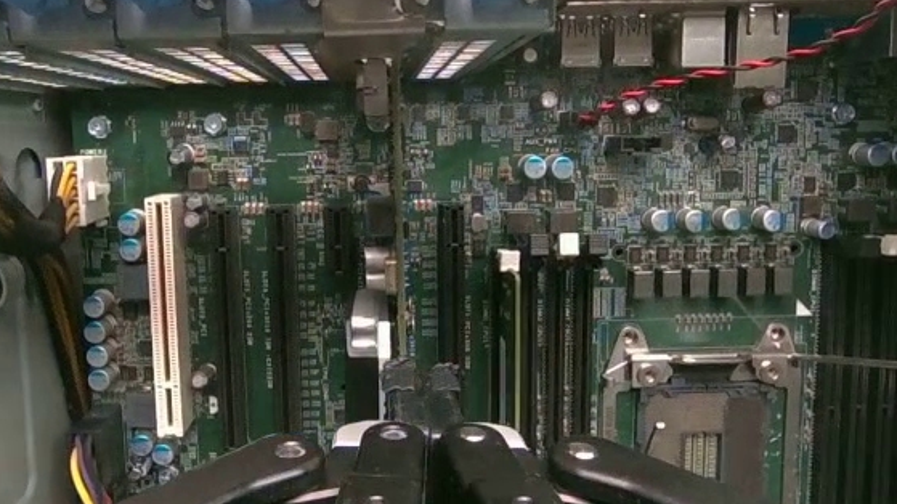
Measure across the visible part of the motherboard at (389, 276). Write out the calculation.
Actual size ≈ 27.4 cm
Endpoints: (84, 276), (819, 276)
Size in pixels = 819 − 84 = 735 px
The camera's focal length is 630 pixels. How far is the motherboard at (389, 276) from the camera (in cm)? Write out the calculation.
Depth = focal length × actual size ÷ size in pixels = 630 × 27.4 ÷ 735 = 23.5 cm
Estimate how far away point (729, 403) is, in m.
0.24
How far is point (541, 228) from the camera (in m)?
0.23
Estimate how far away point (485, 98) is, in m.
0.23
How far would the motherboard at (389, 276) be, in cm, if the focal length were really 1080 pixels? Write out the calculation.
Depth = focal length × actual size ÷ size in pixels = 1080 × 27.4 ÷ 735 = 40.3 cm
